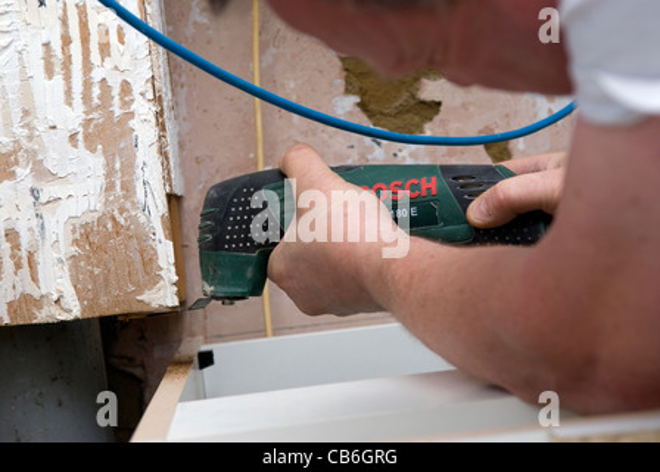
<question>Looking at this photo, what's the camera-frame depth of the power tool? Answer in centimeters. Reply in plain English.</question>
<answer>Roughly 68 cm.</answer>
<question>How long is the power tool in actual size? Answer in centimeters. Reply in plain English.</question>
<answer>Roughly 27 cm.</answer>
